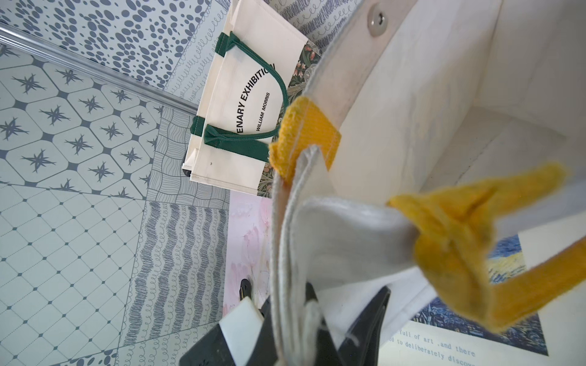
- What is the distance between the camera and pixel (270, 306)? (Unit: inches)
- Approximately 2.9 inches.
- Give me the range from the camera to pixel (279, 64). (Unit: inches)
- Maybe 16.9 inches.
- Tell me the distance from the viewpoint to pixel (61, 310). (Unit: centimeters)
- Roughly 46.4 centimeters.
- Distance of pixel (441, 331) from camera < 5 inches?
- no
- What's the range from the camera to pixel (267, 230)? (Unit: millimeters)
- Roughly 577 millimeters from the viewpoint.
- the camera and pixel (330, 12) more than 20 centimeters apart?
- yes
